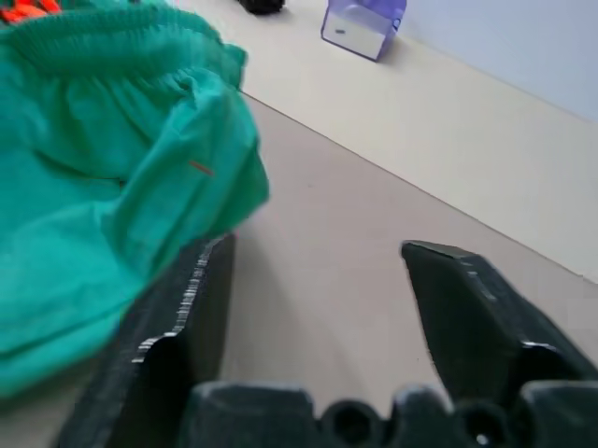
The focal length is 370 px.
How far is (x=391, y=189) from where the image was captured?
343 millimetres

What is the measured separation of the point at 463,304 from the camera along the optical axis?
0.235 feet

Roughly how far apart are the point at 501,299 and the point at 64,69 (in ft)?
0.63

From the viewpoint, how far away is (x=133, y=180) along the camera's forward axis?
13.6 cm

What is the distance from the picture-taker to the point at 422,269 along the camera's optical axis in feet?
0.30

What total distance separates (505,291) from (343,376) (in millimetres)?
156

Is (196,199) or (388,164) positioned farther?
(388,164)

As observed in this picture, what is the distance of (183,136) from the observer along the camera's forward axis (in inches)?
5.21

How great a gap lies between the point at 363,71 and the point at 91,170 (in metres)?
0.42

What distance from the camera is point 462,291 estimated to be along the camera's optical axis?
0.07 m

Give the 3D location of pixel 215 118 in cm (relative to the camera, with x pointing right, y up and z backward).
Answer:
(-3.0, 3.8, -13.7)

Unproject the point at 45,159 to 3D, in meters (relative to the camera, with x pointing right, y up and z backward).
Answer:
(-0.127, 0.032, -0.185)

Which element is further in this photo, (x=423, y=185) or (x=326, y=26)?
(x=326, y=26)

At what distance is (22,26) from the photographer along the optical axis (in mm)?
154

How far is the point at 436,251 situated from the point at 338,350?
146mm

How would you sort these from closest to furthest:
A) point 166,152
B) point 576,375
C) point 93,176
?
point 576,375 → point 166,152 → point 93,176

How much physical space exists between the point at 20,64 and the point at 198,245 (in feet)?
0.51

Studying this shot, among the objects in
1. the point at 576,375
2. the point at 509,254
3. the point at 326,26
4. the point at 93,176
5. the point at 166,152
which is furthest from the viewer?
the point at 326,26

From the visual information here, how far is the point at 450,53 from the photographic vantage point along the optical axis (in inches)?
23.87

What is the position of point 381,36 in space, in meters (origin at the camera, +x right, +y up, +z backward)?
(0.115, 0.252, -0.502)

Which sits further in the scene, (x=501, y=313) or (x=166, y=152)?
(x=166, y=152)

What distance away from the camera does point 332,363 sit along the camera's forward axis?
0.683 ft

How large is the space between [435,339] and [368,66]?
513mm
